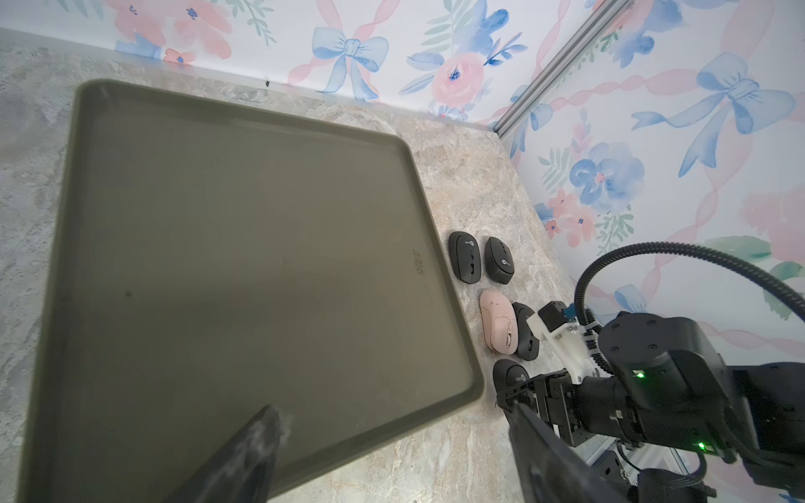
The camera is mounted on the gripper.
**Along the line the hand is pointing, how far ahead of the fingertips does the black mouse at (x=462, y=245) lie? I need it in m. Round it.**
Still 0.41 meters.

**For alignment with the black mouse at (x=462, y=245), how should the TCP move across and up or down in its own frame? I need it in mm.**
Move the gripper 121 millimeters right and 130 millimeters down.

